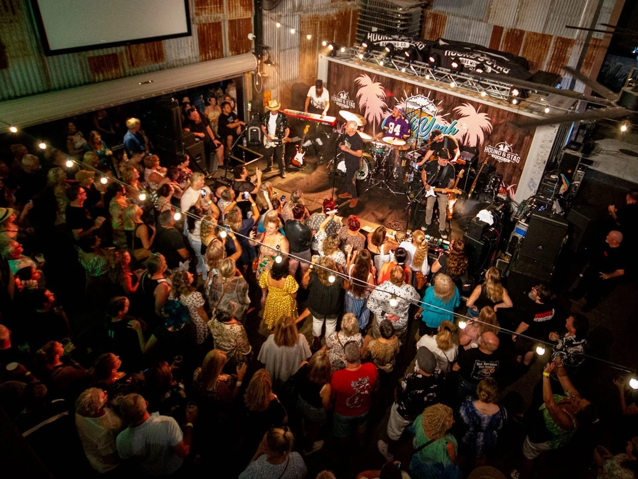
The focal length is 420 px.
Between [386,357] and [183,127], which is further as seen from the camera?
[183,127]

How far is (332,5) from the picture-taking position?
465 inches

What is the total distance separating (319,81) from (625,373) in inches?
343

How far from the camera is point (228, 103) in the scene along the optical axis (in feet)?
30.8

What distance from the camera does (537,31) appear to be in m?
11.7

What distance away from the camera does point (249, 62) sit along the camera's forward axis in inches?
395

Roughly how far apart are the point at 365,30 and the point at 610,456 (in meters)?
12.8

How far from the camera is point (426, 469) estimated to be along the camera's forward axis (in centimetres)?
325

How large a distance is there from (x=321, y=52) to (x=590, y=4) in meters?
6.97

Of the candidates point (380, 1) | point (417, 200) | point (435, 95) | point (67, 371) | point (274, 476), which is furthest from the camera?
point (380, 1)

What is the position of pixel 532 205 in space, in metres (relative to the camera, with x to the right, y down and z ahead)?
(3.88, -0.62, 7.59)

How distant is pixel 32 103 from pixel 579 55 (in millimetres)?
12765

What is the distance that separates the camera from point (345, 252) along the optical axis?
17.8ft

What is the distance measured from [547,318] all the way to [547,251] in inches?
48.8

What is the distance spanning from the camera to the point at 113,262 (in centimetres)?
506

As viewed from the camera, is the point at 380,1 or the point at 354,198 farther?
the point at 380,1

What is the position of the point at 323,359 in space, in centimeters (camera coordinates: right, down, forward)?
(4, 104, 365)

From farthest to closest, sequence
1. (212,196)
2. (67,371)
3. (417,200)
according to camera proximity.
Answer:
(417,200)
(212,196)
(67,371)

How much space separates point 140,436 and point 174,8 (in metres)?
8.00

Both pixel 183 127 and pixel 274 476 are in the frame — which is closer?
pixel 274 476

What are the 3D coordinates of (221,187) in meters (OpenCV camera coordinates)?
(-1.47, -0.79, 6.34)

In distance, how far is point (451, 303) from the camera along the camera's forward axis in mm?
4852

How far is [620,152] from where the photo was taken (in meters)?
10.8
